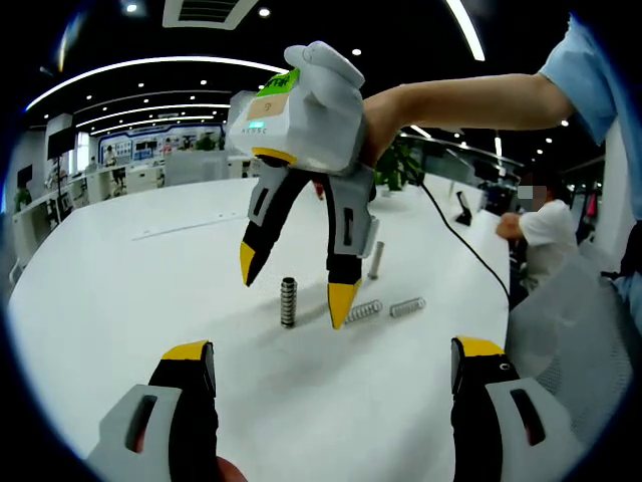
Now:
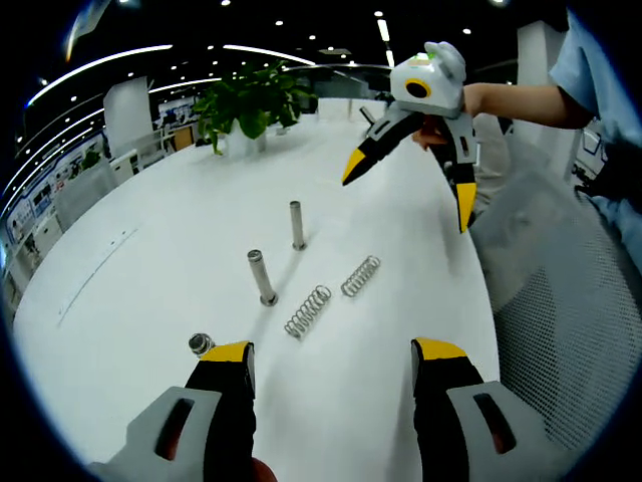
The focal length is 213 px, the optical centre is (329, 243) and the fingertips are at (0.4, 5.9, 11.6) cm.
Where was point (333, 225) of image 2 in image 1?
[403, 273]
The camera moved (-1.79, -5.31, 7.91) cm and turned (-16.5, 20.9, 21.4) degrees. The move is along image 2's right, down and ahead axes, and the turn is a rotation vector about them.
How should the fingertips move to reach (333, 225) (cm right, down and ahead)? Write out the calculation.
Match in image 1: (403, 273)
Lens distortion: small
With the camera's turn undone = (403, 273) rotated by (16.5, -20.9, -21.4) degrees = (318, 198)
Disparity in y = 198 - 225 = -27 px
Pixels from centre = 198 - 243 = -45 px
Depth = (focal length * move down - pixels from centre * move ahead) / disparity = (213 * (-5.31) - (-45) * 7.91) / (-27) = (-1131.03 - (-355.95)) / (-27) = -775.08 / (-27) = 28.7 cm
Right of the camera = (x - centre x) * depth / focal length = (333 - 329) * 28.7 / 213 = 0.5 cm
Down from the camera = (y - centre y) * depth / focal length = (225 - 243) * 28.7 / 213 = -2.4 cm
Offset = (right, down, depth) - fingertips = (0.5, -2.4, 28.7) - (0.4, 5.9, 11.6) = (0.1, -8.3, 17.1) cm
If I closed now, would that point be between the fingertips? no
